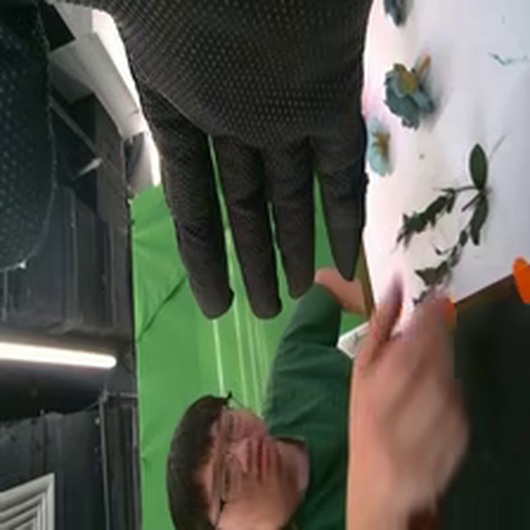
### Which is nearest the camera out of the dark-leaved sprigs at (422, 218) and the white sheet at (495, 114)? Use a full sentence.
The nearer to the camera, of the dark-leaved sprigs at (422, 218) and the white sheet at (495, 114), is the white sheet.

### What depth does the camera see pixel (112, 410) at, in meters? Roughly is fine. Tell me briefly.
The range from the camera to pixel (112, 410) is 2.7 meters.

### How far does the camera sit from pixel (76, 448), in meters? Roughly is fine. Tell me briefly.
The range from the camera to pixel (76, 448) is 2.2 meters.

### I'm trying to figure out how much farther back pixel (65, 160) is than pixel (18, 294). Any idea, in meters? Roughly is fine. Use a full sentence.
Pixel (65, 160) sits deeper in the scene than pixel (18, 294), by 0.9 meters.

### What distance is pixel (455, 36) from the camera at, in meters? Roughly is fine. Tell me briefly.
Pixel (455, 36) has a depth from the camera of 0.2 meters.

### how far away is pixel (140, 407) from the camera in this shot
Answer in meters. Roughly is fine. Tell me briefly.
Along the camera's viewing axis, pixel (140, 407) is 1.5 meters out.

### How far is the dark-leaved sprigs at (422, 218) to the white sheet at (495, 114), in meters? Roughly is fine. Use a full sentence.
The estimated distance from the white sheet at (495, 114) to the dark-leaved sprigs at (422, 218) is 0.1 meters.

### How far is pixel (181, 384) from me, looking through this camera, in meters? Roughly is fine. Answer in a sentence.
The distance from the camera to pixel (181, 384) comes out to 1.4 meters.

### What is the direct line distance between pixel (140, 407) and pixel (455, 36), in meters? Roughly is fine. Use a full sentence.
A straight line from pixel (140, 407) to pixel (455, 36) would be 1.6 meters long.

